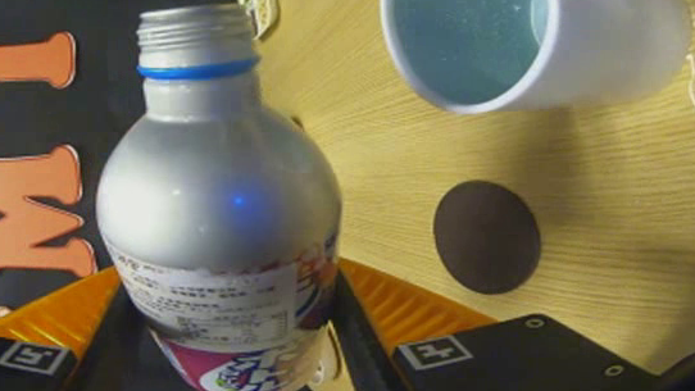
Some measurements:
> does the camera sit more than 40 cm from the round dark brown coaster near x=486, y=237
No.
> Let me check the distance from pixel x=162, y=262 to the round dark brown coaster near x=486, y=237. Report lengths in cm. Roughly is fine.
Straight line: 16 cm.
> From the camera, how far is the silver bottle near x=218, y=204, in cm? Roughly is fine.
The depth is 8 cm.
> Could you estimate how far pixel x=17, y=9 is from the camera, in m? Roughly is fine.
Close to 0.45 m.
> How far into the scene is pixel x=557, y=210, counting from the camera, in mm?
That's 160 mm.
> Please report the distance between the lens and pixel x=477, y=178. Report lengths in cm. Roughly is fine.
Maybe 20 cm.
